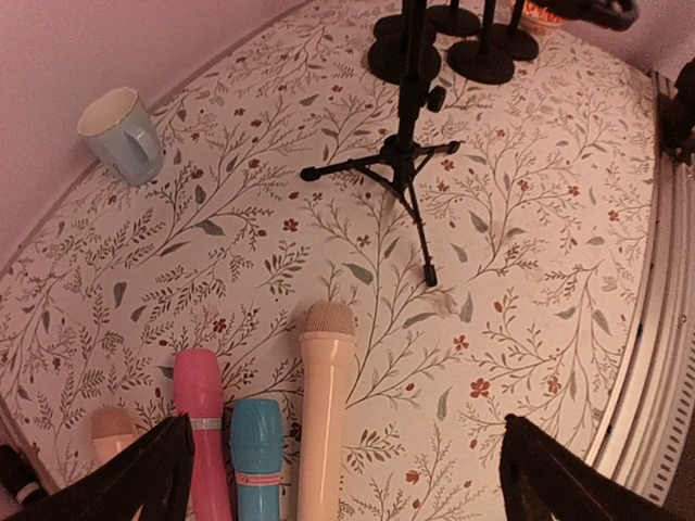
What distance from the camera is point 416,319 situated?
337mm

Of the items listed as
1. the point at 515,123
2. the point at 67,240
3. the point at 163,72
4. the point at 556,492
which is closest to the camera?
the point at 556,492

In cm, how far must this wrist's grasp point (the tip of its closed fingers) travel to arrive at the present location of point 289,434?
22.9

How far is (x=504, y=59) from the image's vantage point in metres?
0.512

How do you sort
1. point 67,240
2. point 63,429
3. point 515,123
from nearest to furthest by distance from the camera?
point 63,429 → point 67,240 → point 515,123

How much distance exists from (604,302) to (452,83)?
1.211 feet

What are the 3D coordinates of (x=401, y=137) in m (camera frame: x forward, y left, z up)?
(0.315, -0.051, 0.105)

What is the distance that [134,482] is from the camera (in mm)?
62

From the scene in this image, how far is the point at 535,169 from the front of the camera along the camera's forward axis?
415mm

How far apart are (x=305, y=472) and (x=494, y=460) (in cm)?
16.3

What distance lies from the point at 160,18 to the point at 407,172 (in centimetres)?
46.0

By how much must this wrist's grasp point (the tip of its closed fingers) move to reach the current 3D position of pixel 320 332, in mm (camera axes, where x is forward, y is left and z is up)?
(192, 18, -9)

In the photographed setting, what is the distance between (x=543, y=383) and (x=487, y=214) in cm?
19.0

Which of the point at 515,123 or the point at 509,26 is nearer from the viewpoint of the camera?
the point at 515,123

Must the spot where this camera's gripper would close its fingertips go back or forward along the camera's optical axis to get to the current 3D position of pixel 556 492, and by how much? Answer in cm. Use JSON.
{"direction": "back", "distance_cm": 3.3}

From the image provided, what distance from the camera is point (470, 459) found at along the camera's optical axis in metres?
0.275

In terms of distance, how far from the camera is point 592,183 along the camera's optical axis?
404 millimetres

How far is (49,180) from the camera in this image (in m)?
0.422

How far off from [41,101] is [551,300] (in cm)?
67.1

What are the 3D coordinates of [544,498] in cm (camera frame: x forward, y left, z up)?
(6.7, -4.8, -5.8)

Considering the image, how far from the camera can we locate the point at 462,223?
38.3 centimetres

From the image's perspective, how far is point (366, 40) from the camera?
55.6cm

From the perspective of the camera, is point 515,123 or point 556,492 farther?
point 515,123

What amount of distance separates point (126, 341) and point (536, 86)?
26.28 inches

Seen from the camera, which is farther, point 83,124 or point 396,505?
point 83,124

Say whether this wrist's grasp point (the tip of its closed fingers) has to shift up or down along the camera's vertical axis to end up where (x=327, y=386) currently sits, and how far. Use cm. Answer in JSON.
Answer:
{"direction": "down", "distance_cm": 5.1}

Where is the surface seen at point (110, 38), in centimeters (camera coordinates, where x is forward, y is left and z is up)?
(39.4, 33.5, 31.1)
